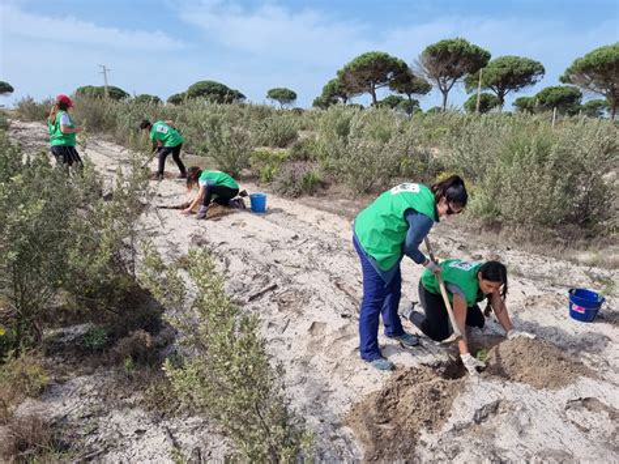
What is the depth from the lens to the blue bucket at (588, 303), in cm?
373.0
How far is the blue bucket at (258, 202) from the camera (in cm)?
632.0
